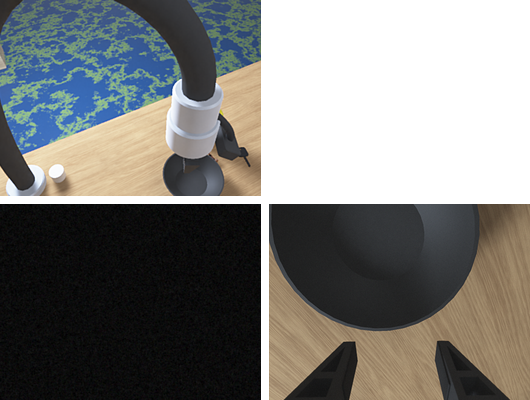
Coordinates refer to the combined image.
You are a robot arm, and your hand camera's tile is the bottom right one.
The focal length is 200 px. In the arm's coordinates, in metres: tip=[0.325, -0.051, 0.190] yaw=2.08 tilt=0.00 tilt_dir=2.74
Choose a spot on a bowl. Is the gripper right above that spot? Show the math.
Bowl: at (375, 258)
Going straight down, the gripper lands at: (395, 267)
Offset right in the image ≈ -0.018 m
Offset up in the image ≈ 0.008 m
Image right, in the arm's axes = (cos(yaw), sin(yaw)) = (cos(2.08), sin(2.08)) = (-0.487, 0.873)
Image up, in the arm's axes = (-sin(yaw), cos(yaw)) = (-0.873, -0.487)
Move = offset right × image right + offset up × image up = -0.018 × (-0.487, 0.873) + 0.008 × (-0.873, -0.487) = (0.002, -0.020) m
New position = tip + move = (0.325, -0.051) + (0.002, -0.020) = (0.327, -0.071) m
Length of the move = √(0.002² + (-0.020)²) = 0.02010 m
Lined up (within 0.02 m)? 0.02010 ≥ 0.02, so no
